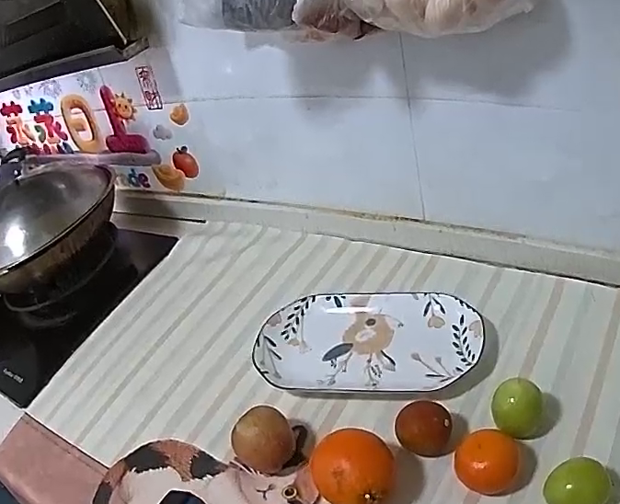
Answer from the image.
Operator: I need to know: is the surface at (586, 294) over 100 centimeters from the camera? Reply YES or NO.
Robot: NO
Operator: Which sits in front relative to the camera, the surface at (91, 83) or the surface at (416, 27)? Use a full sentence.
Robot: Of the surface at (416, 27) and the surface at (91, 83), the one nearer the lens is the surface at (416, 27).
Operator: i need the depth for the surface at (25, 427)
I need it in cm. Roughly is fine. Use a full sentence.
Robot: The z-distance from the camera to the surface at (25, 427) is 73 centimeters.
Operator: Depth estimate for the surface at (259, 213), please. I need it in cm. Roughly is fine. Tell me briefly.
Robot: The depth of the surface at (259, 213) is 96 centimeters.
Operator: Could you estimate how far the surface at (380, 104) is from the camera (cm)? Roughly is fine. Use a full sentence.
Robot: From the viewpoint of this photo, the surface at (380, 104) is 72 centimeters away.
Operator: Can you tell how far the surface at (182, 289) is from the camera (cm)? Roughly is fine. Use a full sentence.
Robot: From the viewpoint of this photo, the surface at (182, 289) is 89 centimeters away.
